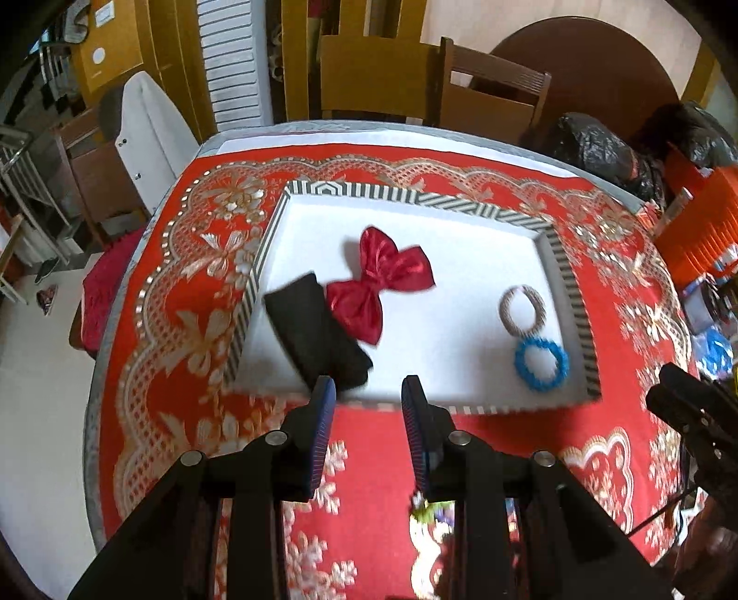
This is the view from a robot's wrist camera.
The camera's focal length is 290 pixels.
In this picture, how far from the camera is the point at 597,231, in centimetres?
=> The camera is 38.0cm from the point at 597,231.
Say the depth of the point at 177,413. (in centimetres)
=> Looks like 19.4cm.
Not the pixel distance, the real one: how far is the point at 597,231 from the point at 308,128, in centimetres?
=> About 54.9cm.
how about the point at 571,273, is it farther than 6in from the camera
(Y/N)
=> Y
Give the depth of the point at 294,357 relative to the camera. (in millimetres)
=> Its depth is about 203mm.
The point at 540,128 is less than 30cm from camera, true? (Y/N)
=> N
